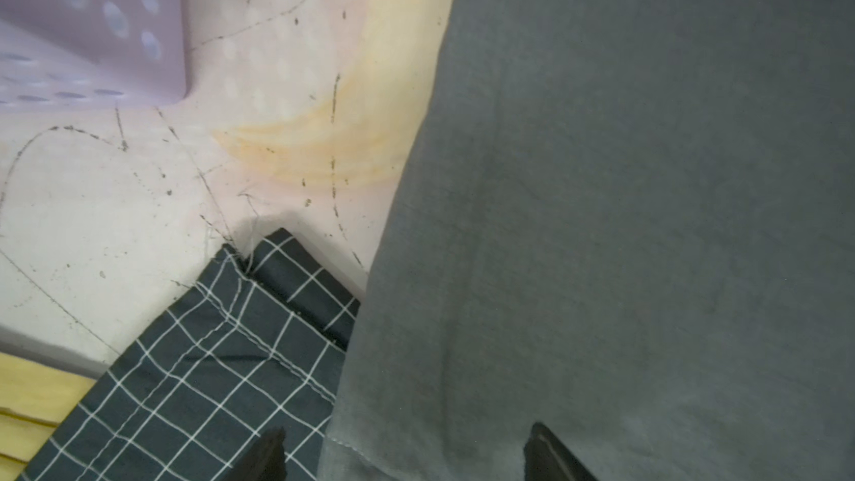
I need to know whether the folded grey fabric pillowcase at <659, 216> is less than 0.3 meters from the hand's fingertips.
Yes.
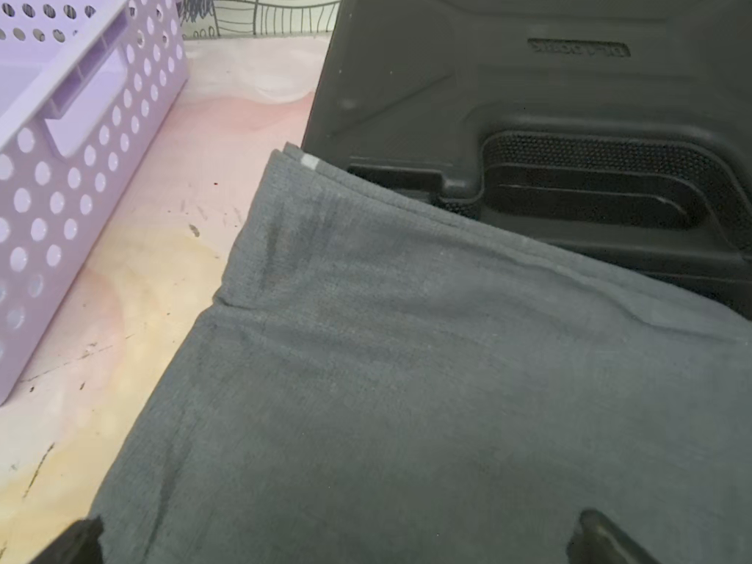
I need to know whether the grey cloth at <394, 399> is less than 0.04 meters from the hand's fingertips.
No.
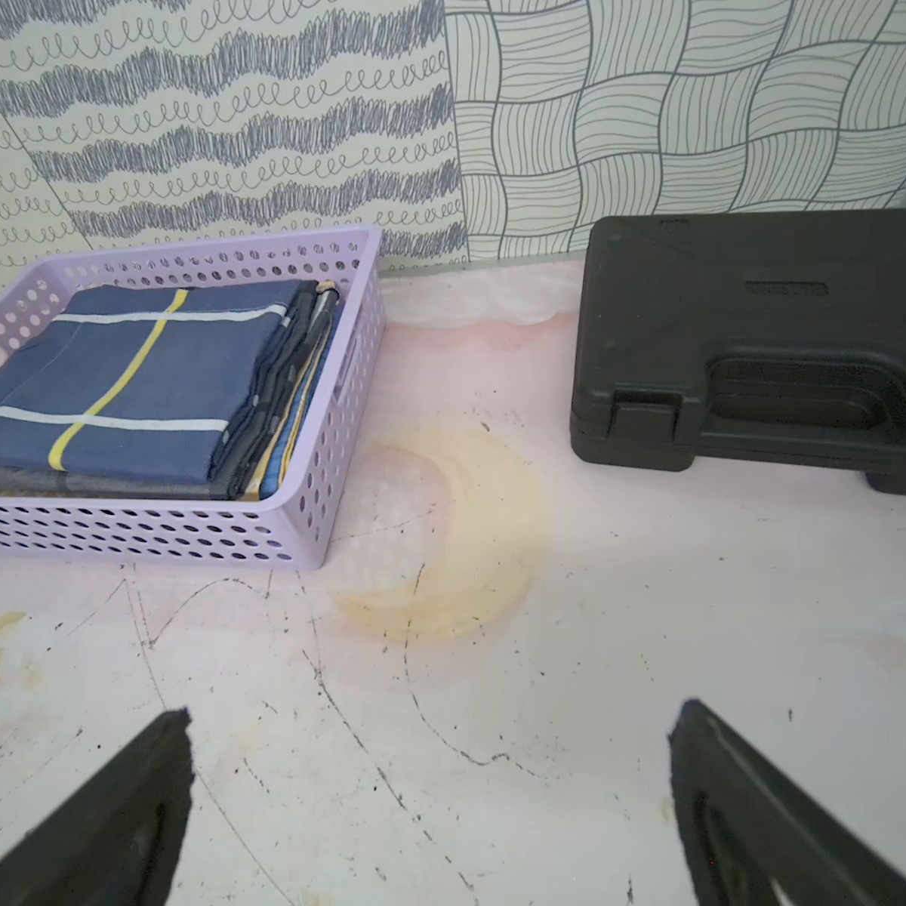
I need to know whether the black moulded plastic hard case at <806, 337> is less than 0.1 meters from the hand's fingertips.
No.
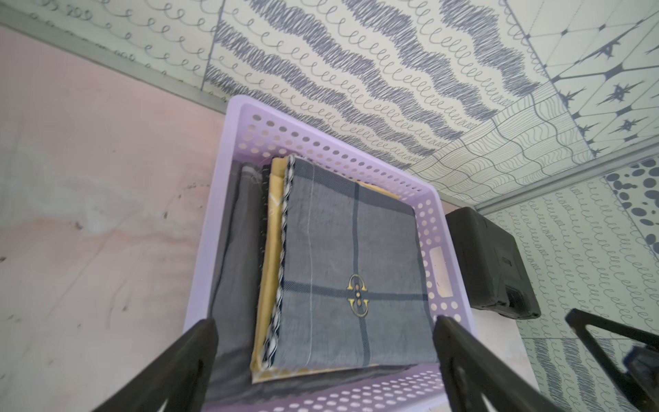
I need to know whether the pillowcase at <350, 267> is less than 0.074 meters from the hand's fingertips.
No.
